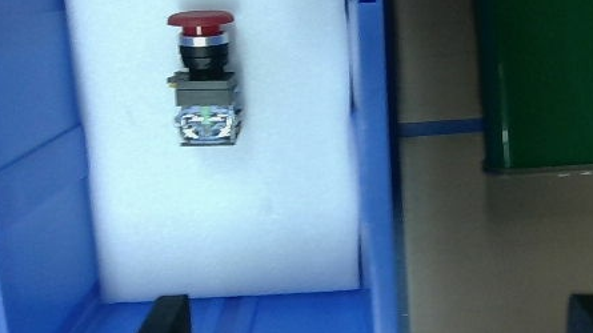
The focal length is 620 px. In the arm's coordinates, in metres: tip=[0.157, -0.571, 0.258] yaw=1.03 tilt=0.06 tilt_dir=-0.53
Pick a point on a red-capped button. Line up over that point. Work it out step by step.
Red-capped button: pixel (197, 23)
Spot straight below the gripper: (361, 153)
Offset right in the picture ≈ -0.092 m
Offset up in the picture ≈ 0.060 m
Picture right, in the arm's axes = (cos(yaw), sin(yaw)) = (cos(1.03), sin(1.03)) = (0.515, 0.857)
Picture up, in the arm's axes = (-sin(yaw), cos(yaw)) = (-0.857, 0.515)
Move = offset right × picture right + offset up × picture up = -0.092 × (0.515, 0.857) + 0.060 × (-0.857, 0.515) = (-0.099, -0.048) m
Target = tip + move = (0.157, -0.571) + (-0.099, -0.048) = (0.058, -0.619) m
Length of the move = √((-0.099)² + (-0.048)²) = 0.110 m
Lined up to begin with (within 0.02 m)? 0.110 ≥ 0.02, so no
